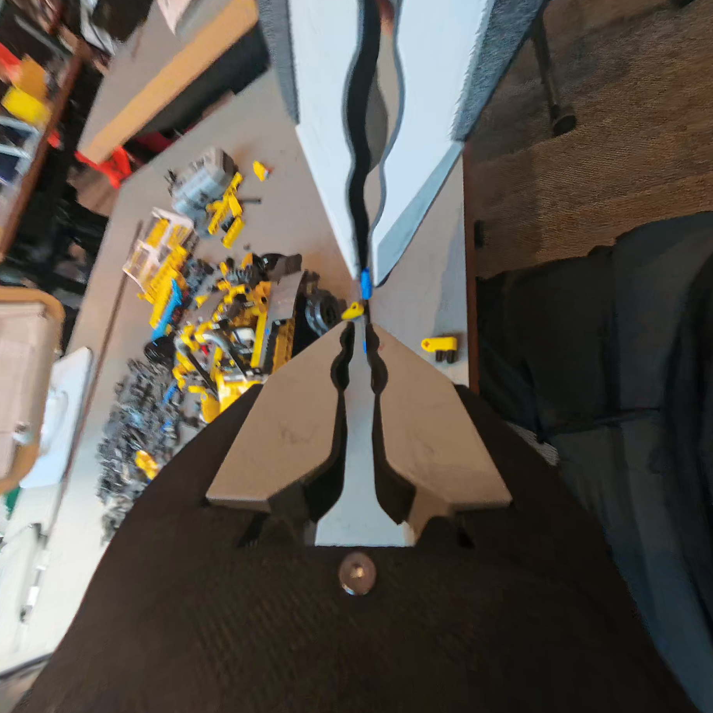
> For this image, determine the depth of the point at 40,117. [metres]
The depth is 1.547 metres.
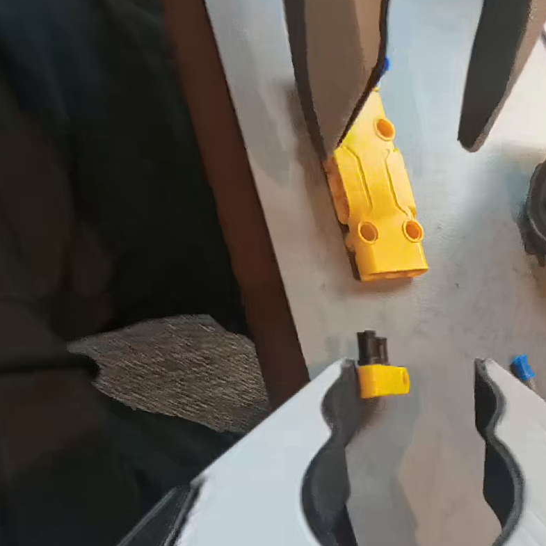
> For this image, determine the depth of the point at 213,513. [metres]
The depth is 0.086 metres.
